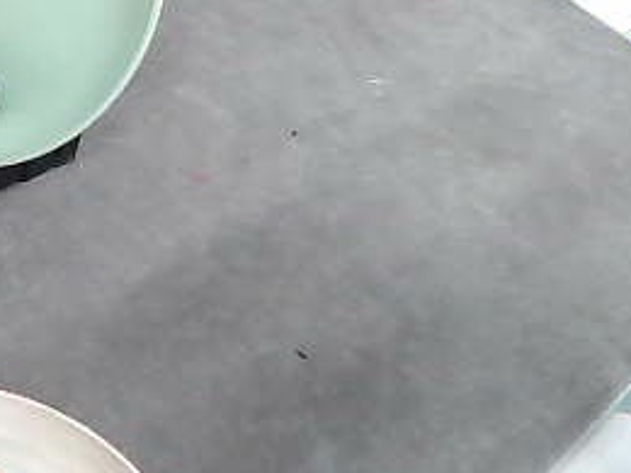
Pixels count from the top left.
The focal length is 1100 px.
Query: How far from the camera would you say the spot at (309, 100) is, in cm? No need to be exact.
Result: I'd estimate 75 cm.
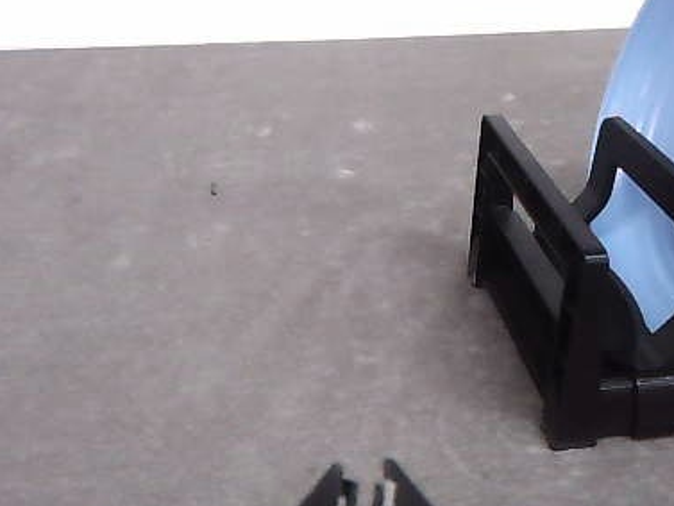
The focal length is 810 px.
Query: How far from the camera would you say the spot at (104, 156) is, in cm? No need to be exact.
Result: I'd estimate 51 cm.
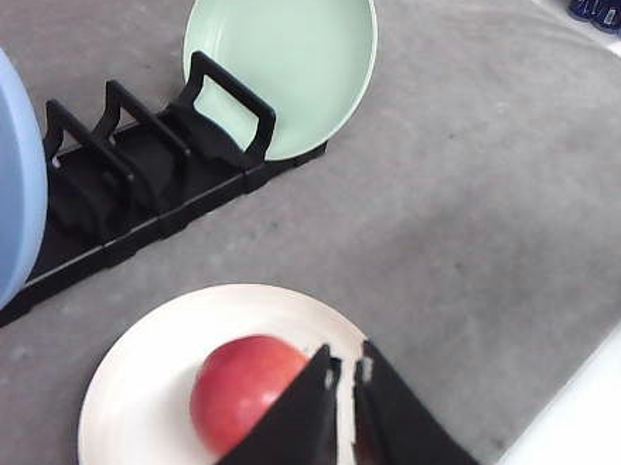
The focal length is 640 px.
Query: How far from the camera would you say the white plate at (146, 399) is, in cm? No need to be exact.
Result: I'd estimate 43 cm.
